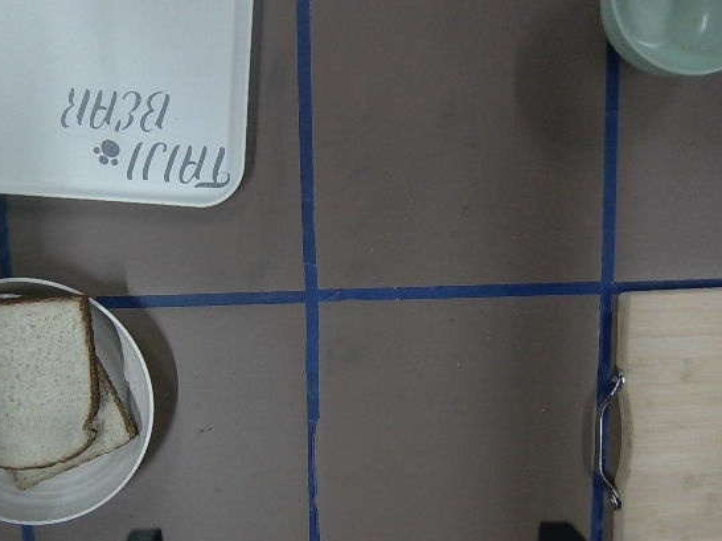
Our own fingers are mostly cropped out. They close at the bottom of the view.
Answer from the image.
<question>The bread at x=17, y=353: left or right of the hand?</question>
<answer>left</answer>
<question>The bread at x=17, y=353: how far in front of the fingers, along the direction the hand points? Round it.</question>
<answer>12 inches</answer>
